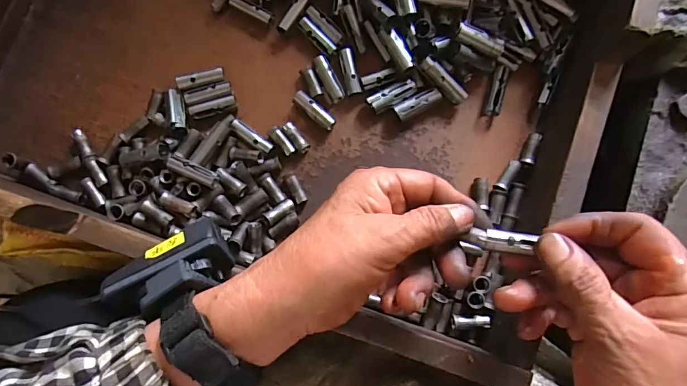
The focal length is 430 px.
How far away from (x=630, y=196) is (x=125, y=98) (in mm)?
379

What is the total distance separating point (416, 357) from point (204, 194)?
18.1 centimetres

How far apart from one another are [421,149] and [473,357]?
0.15 m

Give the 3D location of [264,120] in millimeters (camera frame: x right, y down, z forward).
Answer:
(-62, -57, 338)

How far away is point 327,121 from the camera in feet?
1.08

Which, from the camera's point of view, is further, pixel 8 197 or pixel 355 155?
pixel 355 155

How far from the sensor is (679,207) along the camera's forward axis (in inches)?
11.32

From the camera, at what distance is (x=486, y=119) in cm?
34.4

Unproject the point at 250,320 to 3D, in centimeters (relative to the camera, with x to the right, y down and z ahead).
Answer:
(-4.6, 6.3, 21.1)

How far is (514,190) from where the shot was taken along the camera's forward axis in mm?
328

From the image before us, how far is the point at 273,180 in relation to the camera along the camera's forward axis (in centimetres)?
32.8

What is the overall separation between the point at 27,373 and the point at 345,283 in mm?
180

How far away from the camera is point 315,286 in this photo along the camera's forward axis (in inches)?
8.26

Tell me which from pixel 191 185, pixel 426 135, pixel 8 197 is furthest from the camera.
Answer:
pixel 426 135

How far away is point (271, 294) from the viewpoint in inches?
8.34

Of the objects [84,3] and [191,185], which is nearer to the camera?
[191,185]

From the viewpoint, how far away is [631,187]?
306 mm

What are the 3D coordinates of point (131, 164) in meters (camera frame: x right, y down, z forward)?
(-0.161, -0.021, 0.323)

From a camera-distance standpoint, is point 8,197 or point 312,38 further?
point 312,38

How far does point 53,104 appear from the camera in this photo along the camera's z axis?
1.108 feet

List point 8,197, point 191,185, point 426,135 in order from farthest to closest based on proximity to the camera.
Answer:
point 426,135 → point 191,185 → point 8,197

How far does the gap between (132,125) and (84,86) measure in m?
0.06

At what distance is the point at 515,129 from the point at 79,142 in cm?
33.6
